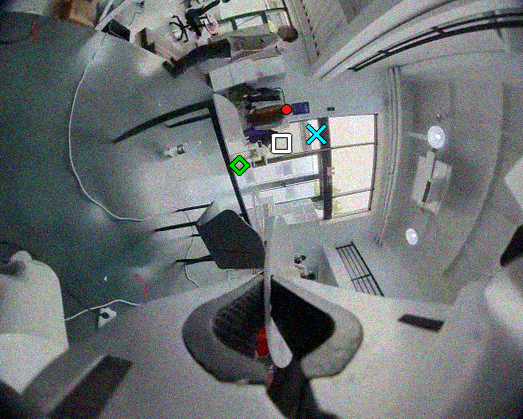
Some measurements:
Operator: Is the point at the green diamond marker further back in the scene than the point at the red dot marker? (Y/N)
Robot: N.
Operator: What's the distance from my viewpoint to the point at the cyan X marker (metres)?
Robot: 3.9
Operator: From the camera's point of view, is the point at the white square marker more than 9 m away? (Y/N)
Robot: N.
